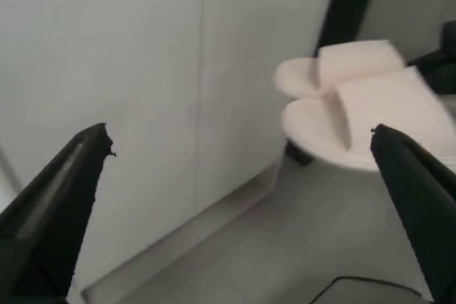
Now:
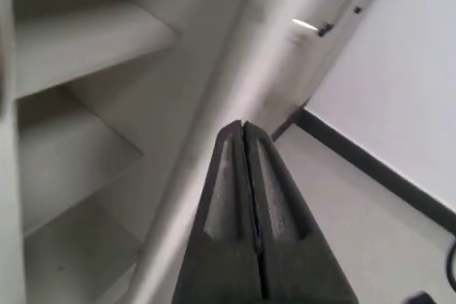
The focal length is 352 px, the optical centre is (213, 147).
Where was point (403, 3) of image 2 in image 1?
out of view
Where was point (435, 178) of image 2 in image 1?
out of view
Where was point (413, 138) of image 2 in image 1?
out of view
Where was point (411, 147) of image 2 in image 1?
out of view
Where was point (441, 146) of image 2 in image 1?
out of view
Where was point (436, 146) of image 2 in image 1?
out of view
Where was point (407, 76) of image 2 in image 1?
out of view
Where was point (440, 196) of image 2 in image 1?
out of view
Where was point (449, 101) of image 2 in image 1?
out of view
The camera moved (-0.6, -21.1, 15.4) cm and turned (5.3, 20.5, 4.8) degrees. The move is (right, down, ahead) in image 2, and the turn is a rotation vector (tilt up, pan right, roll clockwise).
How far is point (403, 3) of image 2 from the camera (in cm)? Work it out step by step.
Same point in image 1: out of view, so can't triangulate
Estimated depth ~ 91.4 cm
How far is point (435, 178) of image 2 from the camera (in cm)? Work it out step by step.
Same point in image 1: out of view, so can't triangulate
Estimated depth ~ 108.7 cm
